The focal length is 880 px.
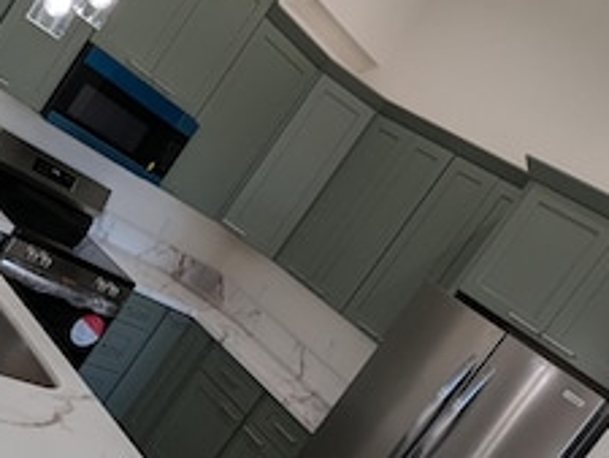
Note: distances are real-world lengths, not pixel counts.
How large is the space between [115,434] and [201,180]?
242 cm

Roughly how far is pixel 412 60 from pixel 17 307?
2982 millimetres

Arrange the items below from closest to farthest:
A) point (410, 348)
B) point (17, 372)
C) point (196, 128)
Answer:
point (17, 372) → point (410, 348) → point (196, 128)

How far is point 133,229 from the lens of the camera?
4.41 metres

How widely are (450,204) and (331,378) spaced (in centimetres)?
103

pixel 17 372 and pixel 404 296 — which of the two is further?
pixel 404 296

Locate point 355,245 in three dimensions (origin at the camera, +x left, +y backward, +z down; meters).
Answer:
(-0.24, -4.19, 0.08)

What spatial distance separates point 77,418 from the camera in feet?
5.94

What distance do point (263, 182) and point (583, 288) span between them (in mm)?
1688

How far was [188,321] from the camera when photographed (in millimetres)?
4165

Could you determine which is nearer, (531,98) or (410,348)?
(410,348)

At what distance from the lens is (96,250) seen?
13.0 ft

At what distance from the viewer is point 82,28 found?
3409 mm

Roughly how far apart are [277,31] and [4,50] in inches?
51.7

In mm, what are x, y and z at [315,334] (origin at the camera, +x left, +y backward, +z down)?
(-51, -4454, 541)

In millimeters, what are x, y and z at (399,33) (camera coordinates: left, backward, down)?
(-491, -4749, -1012)

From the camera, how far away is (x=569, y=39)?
13.5 feet

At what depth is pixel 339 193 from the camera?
438 centimetres

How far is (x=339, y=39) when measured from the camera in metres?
4.59

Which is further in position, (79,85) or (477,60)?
(477,60)

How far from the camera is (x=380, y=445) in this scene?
3252 millimetres

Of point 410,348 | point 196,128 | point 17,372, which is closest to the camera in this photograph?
point 17,372

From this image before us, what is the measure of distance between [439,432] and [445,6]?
2.46 metres
